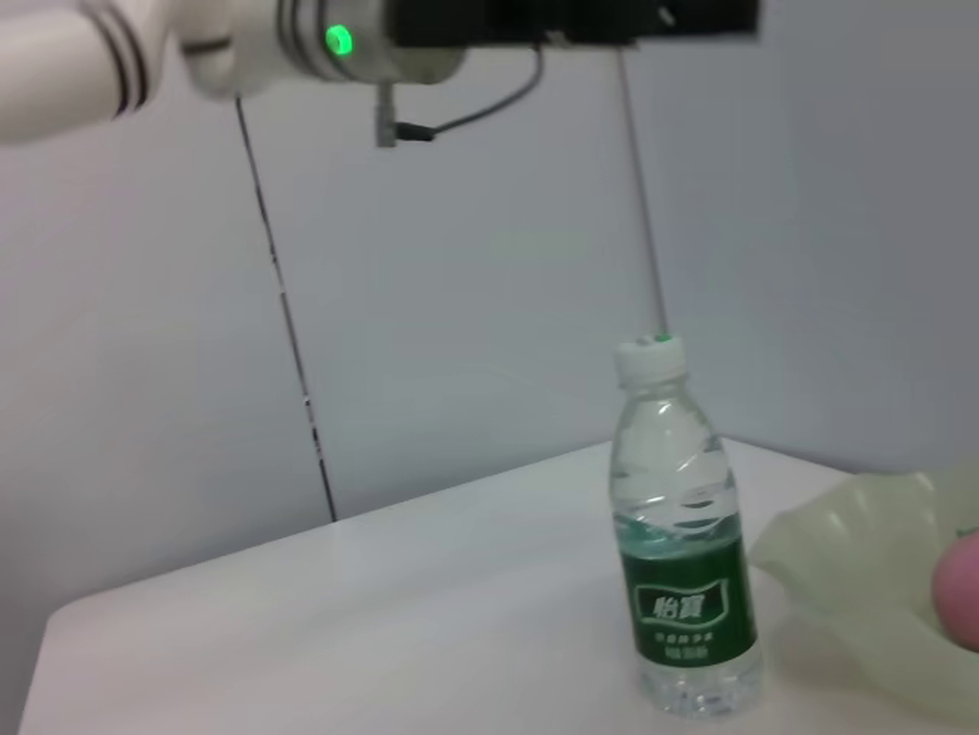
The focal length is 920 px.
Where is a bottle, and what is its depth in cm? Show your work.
Pixel: (686, 567)
Edges: (616, 532), (740, 513)
Span in pixels = √((740 − 616)² + (532 − 513)²) = 125 px
True span ≈ 5.9 cm
Depth = focal length × true span ÷ span in pixels = 920 × 5.9 ÷ 125 = 43.4 cm
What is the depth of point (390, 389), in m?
0.87
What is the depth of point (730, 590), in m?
0.43
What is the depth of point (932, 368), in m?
0.63
